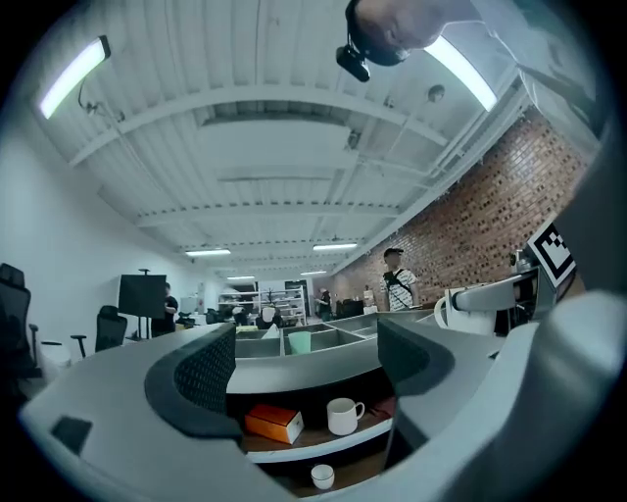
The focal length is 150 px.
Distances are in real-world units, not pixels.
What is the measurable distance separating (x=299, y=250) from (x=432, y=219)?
3610 millimetres

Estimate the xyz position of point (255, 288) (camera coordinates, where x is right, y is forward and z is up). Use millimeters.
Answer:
(-1868, 4620, -1334)

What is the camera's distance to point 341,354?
28.9 centimetres

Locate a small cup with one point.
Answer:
(322, 476)

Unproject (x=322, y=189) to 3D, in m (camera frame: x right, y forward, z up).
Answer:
(0.190, 2.441, 1.015)

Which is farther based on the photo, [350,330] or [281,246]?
[281,246]

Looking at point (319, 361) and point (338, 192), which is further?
point (338, 192)

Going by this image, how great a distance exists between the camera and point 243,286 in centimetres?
458.6

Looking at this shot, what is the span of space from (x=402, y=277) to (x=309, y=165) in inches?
67.53

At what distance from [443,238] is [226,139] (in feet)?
11.252

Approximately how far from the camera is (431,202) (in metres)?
2.311

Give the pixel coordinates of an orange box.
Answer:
(275, 422)

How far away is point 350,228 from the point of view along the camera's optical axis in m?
4.019

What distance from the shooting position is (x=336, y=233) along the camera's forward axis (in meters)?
4.226

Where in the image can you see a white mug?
(343, 414)

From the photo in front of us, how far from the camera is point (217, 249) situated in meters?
3.225

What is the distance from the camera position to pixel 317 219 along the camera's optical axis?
334.4 centimetres

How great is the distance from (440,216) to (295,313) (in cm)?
511.6

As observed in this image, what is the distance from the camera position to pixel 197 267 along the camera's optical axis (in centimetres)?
425.6

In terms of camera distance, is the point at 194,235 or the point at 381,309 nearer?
the point at 194,235
